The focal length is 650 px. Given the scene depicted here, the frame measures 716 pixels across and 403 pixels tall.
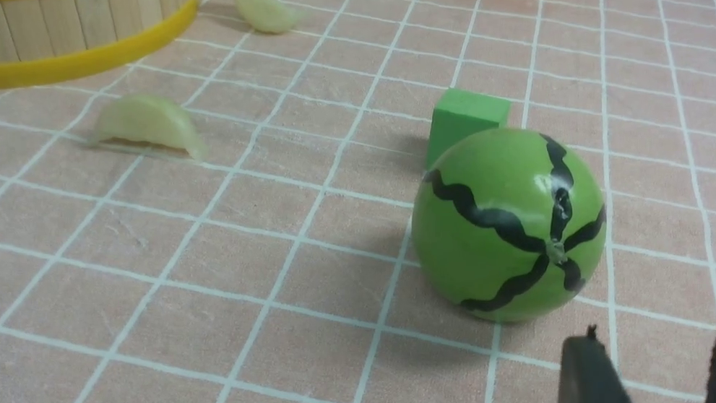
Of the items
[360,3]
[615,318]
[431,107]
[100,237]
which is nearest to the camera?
[615,318]

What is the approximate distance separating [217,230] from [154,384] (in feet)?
0.276

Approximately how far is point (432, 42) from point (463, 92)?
126 mm

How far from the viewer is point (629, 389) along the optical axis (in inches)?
9.81

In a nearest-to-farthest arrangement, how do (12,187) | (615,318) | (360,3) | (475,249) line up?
(475,249)
(615,318)
(12,187)
(360,3)

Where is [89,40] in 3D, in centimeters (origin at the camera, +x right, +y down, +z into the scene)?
(-15.6, -9.3, 39.9)

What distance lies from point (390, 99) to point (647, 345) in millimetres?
211

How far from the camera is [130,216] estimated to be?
31.6cm

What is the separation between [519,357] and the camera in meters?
0.259

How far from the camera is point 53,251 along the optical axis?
0.297 metres

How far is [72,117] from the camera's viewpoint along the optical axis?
37.4cm

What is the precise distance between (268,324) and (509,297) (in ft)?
0.325

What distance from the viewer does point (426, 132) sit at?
0.378 m

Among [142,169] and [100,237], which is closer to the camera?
[100,237]

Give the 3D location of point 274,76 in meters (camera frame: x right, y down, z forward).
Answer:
(-0.052, -0.078, 0.418)

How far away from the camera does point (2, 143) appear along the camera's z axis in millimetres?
353

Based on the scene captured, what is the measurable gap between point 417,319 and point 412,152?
11.9 cm

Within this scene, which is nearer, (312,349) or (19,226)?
(312,349)

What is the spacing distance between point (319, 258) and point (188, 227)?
6.4cm

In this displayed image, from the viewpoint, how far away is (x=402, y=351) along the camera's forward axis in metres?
0.260

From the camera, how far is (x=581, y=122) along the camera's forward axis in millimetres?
393

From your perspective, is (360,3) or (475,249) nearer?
(475,249)

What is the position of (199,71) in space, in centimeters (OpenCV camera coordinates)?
(-9.8, -8.1, 41.8)
